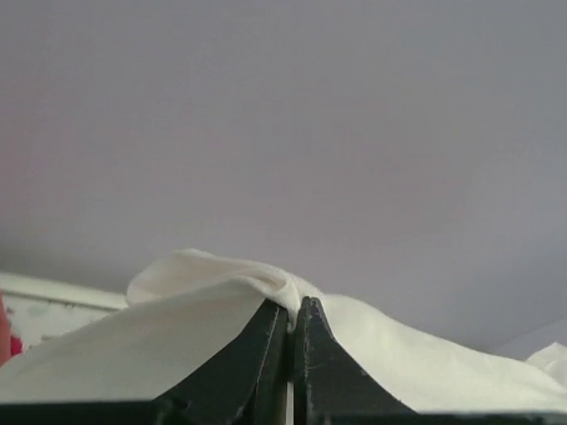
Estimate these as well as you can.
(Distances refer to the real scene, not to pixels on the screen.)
Prompt: Say how far point (345, 53) is from point (428, 256).
Response: Around 34.8 cm.

Prompt: Where along the depth axis is point (124, 68), counting from the camera?
Response: 34.1 cm.

Prompt: Report the depth value at point (350, 101).
Response: Its depth is about 37.9 cm.

Prompt: Tell me the distance from the viewpoint to point (471, 278).
Response: 68.2 cm.

Prompt: which of point (345, 53) and point (161, 186) does the camera see from farther away
Response: Point (161, 186) is further.

